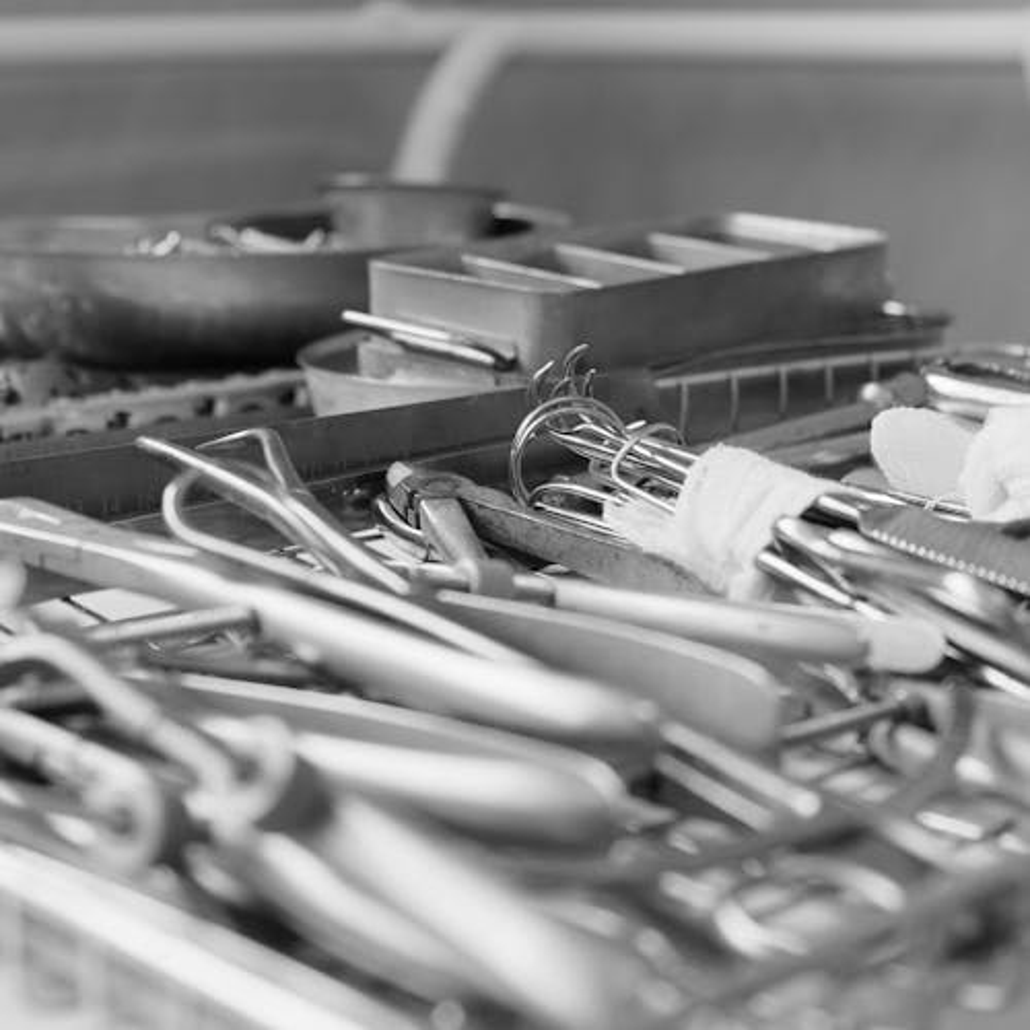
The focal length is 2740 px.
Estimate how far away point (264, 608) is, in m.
0.710
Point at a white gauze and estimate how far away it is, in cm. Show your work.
Position in the image: (722, 518)
Edge pixels: (639, 546), (829, 481)
Size in the image = sqrt((829 - 639)**2 + (546 - 481)**2) = 201 px
Actual size ~ 5.8 cm
Distance from the camera = focal length * actual size / size in the image = 2740 * 5.8 / 201 = 79.1 cm
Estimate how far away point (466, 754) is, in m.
0.633
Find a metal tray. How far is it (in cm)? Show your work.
Position in the image: (643, 287)
Edge pixels: (371, 299), (886, 279)
Size in the image = sqrt((886 - 371)**2 + (299 - 279)**2) = 515 px
Actual size ~ 19.8 cm
Distance from the camera = focal length * actual size / size in the image = 2740 * 19.8 / 515 = 105.3 cm
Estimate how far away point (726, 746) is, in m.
0.665
